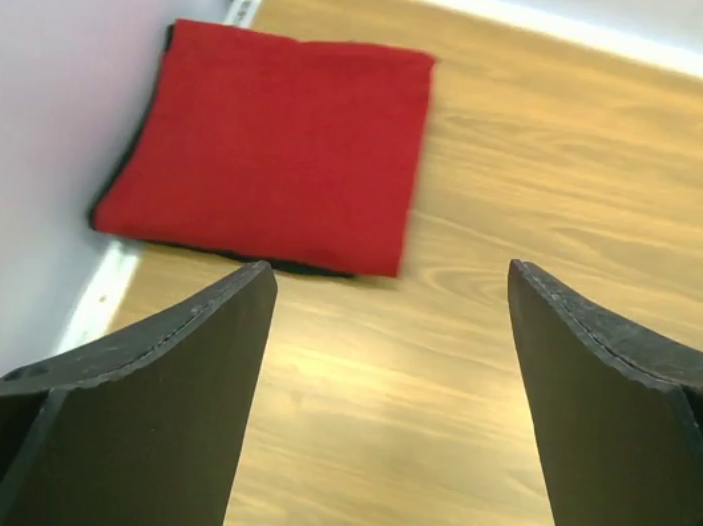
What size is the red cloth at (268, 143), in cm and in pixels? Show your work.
True size: about 25.0 cm
Opposite edges: (145, 124), (414, 167)
Size in the image = sqrt((414 - 145)^2 + (167 - 124)^2) = 272 px
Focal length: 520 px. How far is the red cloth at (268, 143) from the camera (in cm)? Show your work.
Depth = focal length * true size / size in the image = 520 * 25.0 / 272 = 47.8 cm
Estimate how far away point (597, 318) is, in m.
0.098
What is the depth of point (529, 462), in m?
0.430
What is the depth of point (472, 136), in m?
0.545
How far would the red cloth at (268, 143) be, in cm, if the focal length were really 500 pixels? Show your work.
Depth = focal length * true size / size in the image = 500 * 25.0 / 272 = 46.0 cm
